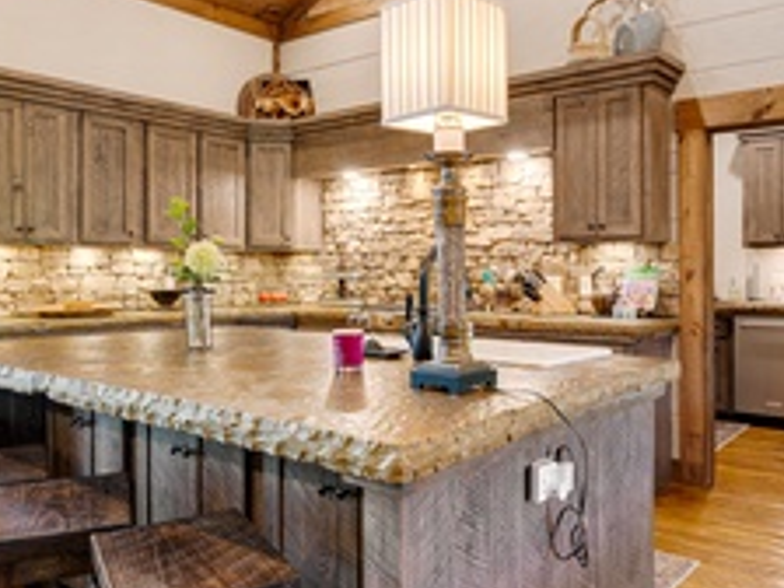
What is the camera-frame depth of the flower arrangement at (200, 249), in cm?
256.2
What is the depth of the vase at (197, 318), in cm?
261.9
